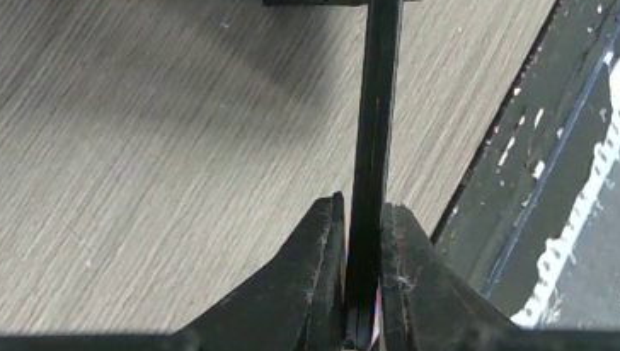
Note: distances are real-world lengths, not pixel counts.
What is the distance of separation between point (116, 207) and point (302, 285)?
211 mm

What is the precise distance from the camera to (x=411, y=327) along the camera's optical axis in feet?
0.270

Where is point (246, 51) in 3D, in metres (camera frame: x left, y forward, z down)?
(0.027, 0.314, -0.053)

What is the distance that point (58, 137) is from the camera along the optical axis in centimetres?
27.5

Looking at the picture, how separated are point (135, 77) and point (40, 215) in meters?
0.061

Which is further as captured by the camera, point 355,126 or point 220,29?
point 355,126

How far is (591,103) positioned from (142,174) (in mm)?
317

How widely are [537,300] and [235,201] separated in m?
0.252

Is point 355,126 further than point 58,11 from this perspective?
Yes

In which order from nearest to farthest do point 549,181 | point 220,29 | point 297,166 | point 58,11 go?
point 58,11
point 220,29
point 297,166
point 549,181

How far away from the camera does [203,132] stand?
0.310 m

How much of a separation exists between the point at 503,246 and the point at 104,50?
0.278 meters

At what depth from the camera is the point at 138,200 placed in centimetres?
30.0

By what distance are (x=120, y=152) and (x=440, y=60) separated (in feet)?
0.589

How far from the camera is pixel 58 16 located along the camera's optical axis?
0.265m

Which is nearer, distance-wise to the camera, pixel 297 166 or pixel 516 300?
pixel 297 166

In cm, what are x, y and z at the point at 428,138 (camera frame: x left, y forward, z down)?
(-6.4, 39.3, -2.0)

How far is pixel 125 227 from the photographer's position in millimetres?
299

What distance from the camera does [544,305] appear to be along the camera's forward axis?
493 millimetres

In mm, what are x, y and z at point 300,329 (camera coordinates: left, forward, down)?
(1, 84, 17)

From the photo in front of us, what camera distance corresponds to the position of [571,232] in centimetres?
49.5

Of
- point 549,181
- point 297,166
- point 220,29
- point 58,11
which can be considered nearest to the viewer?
point 58,11

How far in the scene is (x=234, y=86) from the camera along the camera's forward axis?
1.031 ft
